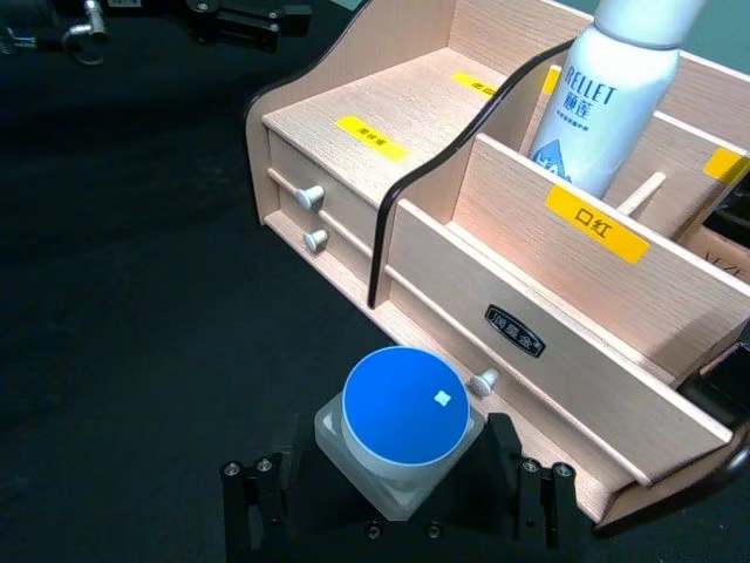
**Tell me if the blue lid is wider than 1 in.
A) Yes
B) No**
A)

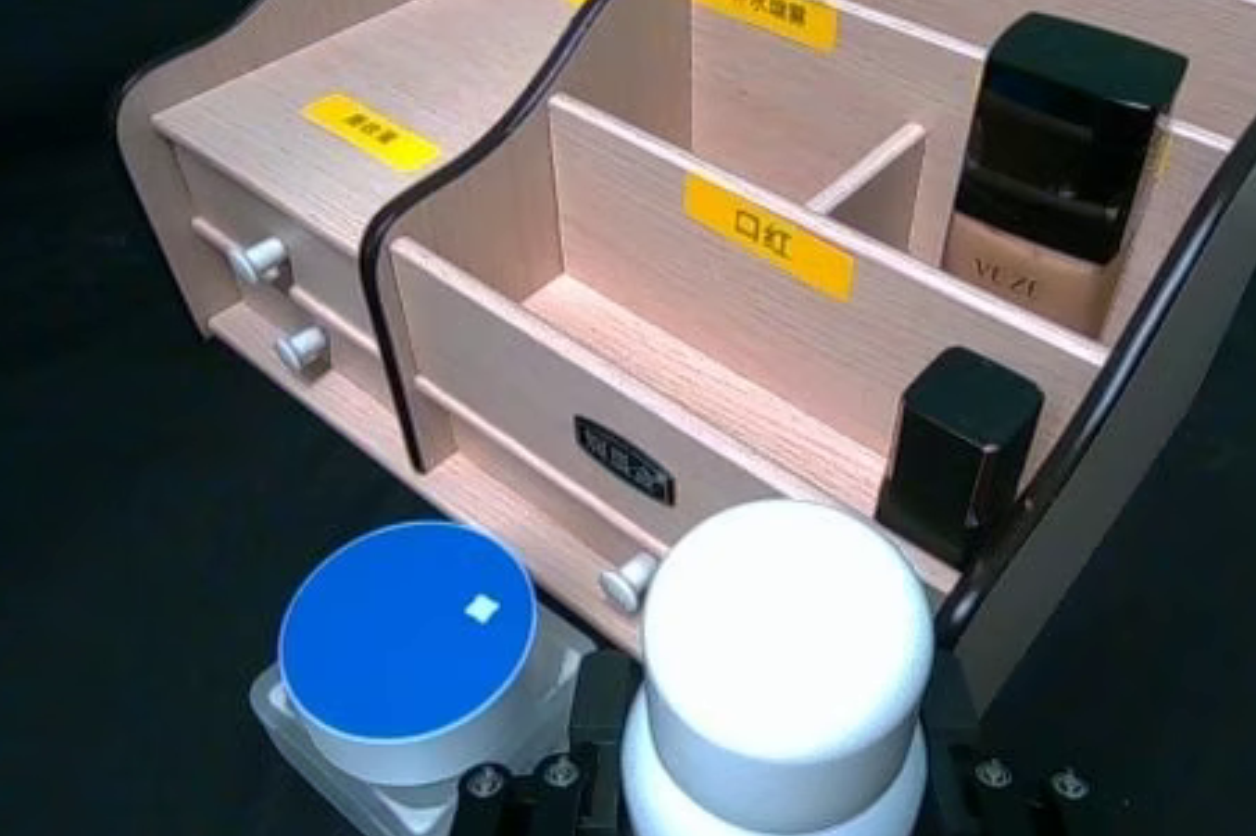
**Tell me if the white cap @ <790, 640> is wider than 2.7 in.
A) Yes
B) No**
B)

